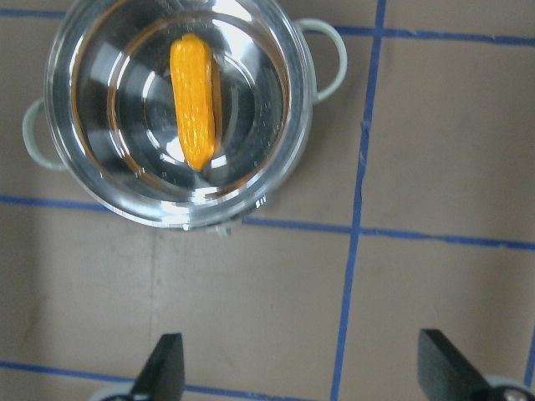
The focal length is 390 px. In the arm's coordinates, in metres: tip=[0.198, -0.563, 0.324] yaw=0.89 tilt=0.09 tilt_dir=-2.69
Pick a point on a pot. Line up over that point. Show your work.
Pot: pixel (109, 106)
Spot straight below the gripper: (301, 232)
Gap right in the picture: about -0.195 m
Gap up in the picture: about 0.146 m
Picture right, in the arm's axes = (cos(yaw), sin(yaw)) = (cos(0.89), sin(0.89)) = (0.629, 0.777)
Picture up, in the arm's axes = (-sin(yaw), cos(yaw)) = (-0.777, 0.629)
Move = gap right * picture right + gap up * picture up = -0.195 * (0.629, 0.777) + 0.146 * (-0.777, 0.629) = (-0.236, -0.060) m
Target = tip + move = (0.198, -0.563) + (-0.236, -0.060) = (-0.038, -0.623) m
Distance to move = sqrt((-0.236)^2 + (-0.060)^2) = 0.244 m
Lined up before moving (within 0.02 m)? 0.244 >= 0.02, so no
